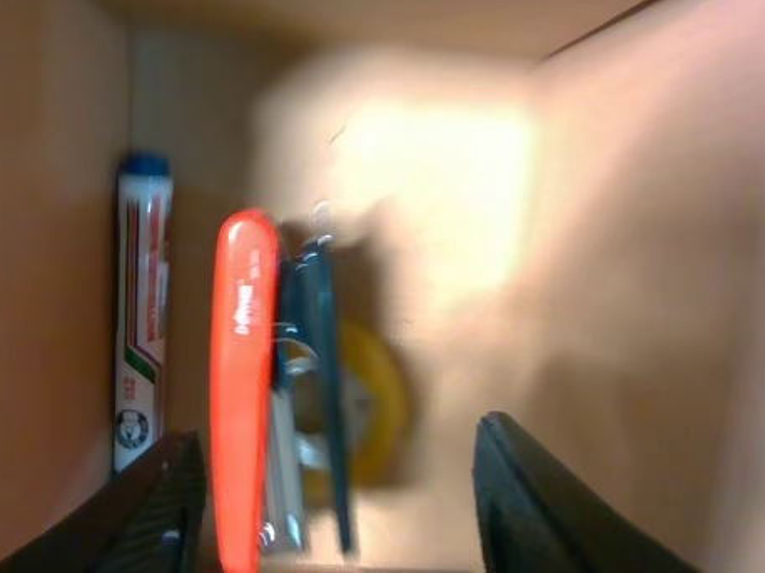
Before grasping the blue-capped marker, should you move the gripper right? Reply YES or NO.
NO.
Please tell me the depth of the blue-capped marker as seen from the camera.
16.8 cm.
